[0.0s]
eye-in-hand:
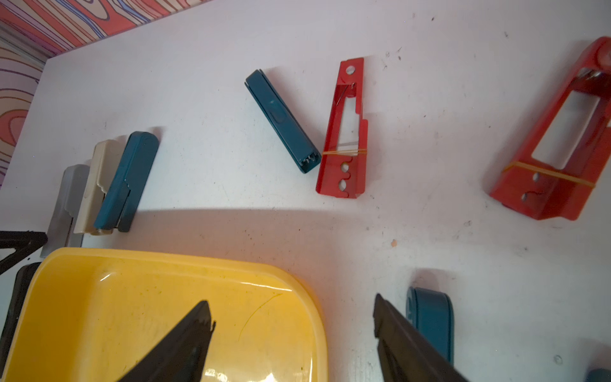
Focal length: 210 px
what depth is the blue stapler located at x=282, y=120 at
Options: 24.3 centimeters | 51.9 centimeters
24.3 centimeters
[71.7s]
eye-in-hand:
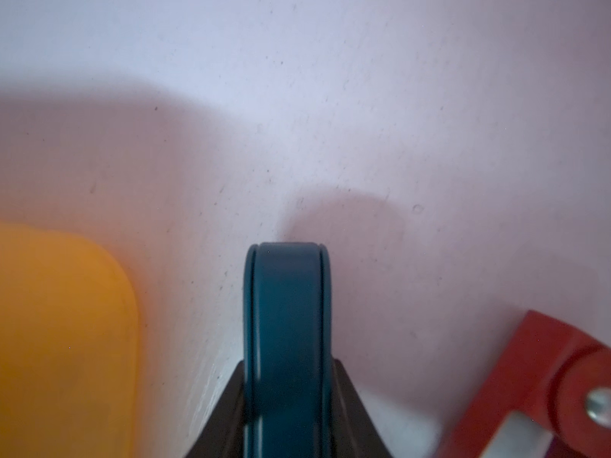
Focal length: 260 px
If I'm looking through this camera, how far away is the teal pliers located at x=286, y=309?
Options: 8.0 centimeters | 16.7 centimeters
8.0 centimeters
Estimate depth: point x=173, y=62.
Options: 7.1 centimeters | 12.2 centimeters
12.2 centimeters
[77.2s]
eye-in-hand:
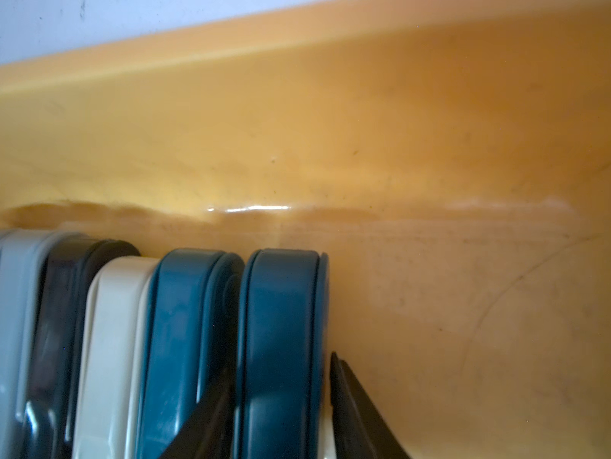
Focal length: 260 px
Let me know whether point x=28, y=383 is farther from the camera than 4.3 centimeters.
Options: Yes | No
Yes
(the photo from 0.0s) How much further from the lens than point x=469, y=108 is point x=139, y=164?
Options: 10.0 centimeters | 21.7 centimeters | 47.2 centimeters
10.0 centimeters
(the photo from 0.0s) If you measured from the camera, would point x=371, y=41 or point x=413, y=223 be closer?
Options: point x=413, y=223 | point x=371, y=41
point x=413, y=223
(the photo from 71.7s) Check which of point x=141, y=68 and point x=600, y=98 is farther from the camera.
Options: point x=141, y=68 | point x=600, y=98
point x=141, y=68
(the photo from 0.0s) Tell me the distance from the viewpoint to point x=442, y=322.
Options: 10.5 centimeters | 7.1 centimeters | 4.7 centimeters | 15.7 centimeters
15.7 centimeters
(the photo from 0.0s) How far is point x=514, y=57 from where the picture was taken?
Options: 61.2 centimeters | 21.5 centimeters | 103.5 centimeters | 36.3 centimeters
21.5 centimeters
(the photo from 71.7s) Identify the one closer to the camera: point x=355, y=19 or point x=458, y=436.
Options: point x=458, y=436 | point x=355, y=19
point x=458, y=436
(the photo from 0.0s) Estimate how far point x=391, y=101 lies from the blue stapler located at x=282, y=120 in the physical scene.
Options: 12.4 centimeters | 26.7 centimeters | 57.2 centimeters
12.4 centimeters
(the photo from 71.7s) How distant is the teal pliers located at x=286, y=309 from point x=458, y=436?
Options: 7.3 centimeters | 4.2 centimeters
7.3 centimeters
